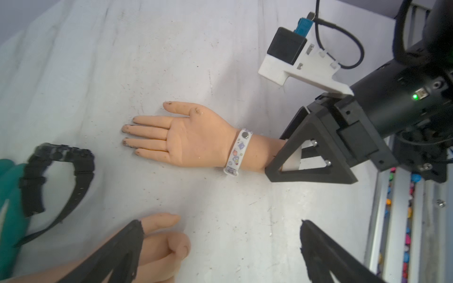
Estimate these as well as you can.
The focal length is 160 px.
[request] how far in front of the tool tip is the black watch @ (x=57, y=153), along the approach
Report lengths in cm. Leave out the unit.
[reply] 10.4
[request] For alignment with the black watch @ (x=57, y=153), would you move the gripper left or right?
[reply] left
